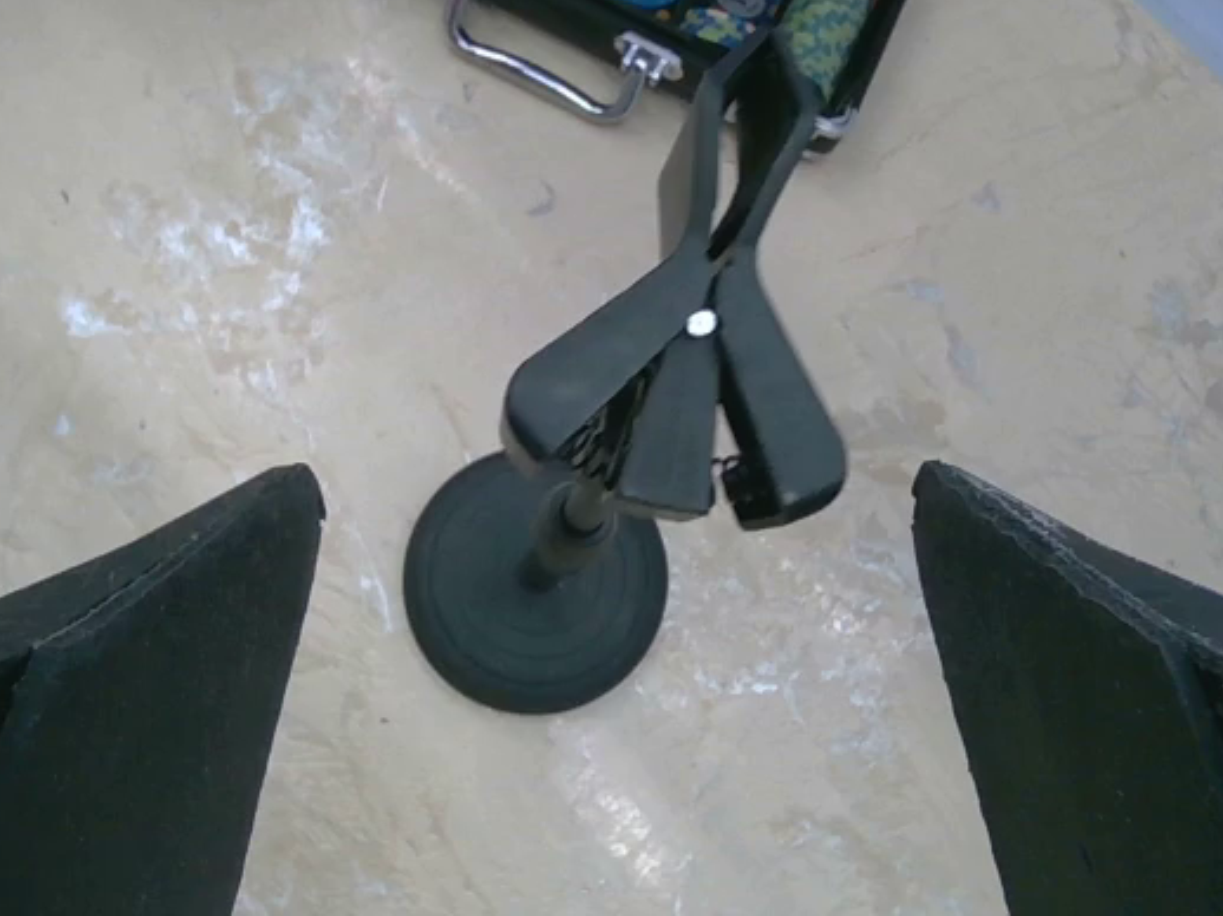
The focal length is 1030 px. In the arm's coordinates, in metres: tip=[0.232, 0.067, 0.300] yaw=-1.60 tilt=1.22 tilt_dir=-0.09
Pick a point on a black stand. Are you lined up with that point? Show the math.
Black stand: at (539, 645)
Spot straight below the gripper: (499, 708)
Offset right in the picture ≈ 0.014 m
Offset up in the picture ≈ 0.024 m
Picture right, in the arm's axes = (cos(yaw), sin(yaw)) = (cos(-1.60), sin(-1.60)) = (-0.029, -1.000)
Picture up, in the arm's axes = (-sin(yaw), cos(yaw)) = (1.000, -0.029)
Move = offset right * picture right + offset up * picture up = 0.014 * (-0.029, -1.000) + 0.024 * (1.000, -0.029) = (0.024, -0.015) m
New position = tip + move = (0.232, 0.067) + (0.024, -0.015) = (0.256, 0.052) m
Distance to move = sqrt(0.024^2 + (-0.015)^2) = 0.028 m
Lined up (within 0.02 m)? 0.028 >= 0.02, so no
